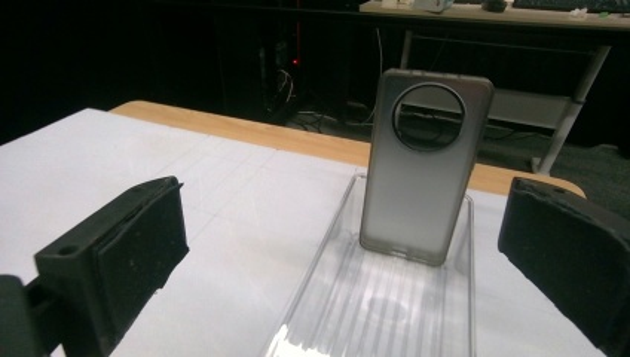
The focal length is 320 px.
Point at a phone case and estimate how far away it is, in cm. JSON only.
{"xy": [422, 164], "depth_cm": 26.0}
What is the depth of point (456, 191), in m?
0.261
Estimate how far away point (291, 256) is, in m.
0.309
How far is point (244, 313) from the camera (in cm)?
26.2
